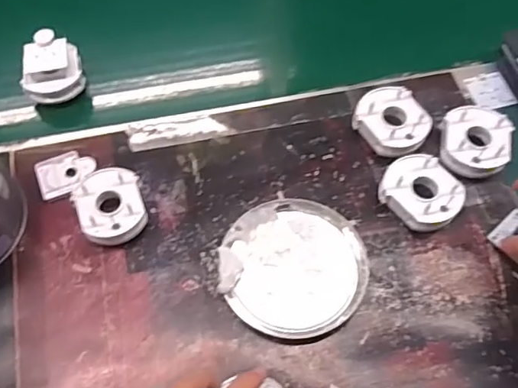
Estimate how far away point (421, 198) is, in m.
0.463
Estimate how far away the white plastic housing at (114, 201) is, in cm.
48.4
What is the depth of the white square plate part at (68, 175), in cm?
51.9
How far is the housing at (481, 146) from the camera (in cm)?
50.1
